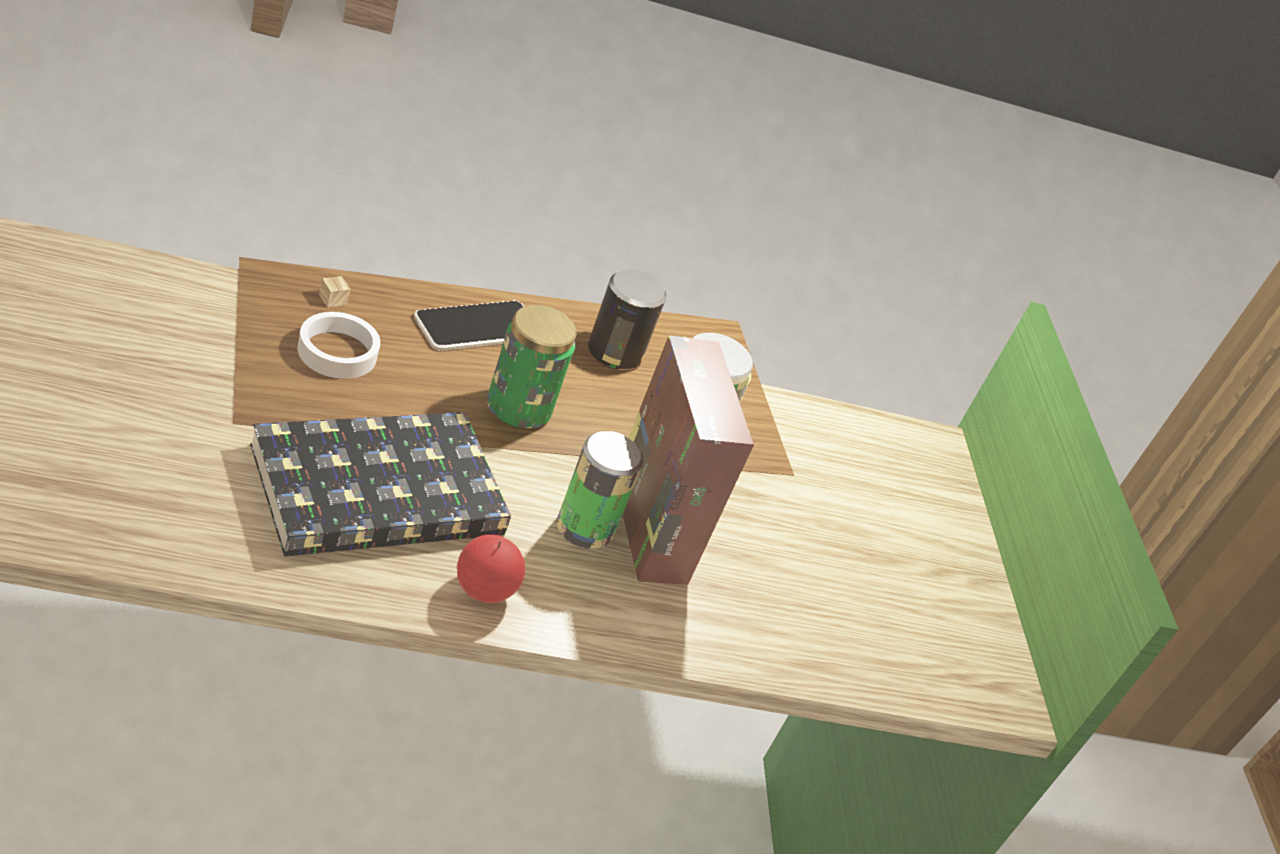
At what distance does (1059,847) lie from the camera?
2.487 m

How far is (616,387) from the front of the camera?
70.12 inches

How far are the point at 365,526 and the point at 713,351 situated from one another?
409mm

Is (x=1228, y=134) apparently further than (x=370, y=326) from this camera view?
Yes

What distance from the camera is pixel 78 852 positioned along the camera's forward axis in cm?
196.1

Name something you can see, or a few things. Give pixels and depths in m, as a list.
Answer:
- can (599, 490): 1.494 m

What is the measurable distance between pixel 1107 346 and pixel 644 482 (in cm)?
263.7

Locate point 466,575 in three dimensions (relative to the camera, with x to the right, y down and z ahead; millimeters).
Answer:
(-173, 148, 1421)

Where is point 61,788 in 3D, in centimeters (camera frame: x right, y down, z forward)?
(-82.3, 51.4, 202.4)

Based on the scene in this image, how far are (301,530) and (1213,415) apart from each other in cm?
164.4

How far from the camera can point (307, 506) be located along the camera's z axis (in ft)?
4.723

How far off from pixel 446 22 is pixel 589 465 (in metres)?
2.944

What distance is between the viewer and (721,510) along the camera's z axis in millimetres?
1486

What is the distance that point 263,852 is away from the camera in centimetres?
204.2

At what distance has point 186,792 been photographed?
2.076 metres

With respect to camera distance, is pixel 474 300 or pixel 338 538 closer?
pixel 338 538

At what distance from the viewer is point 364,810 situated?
2140 mm

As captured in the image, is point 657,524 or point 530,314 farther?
point 530,314
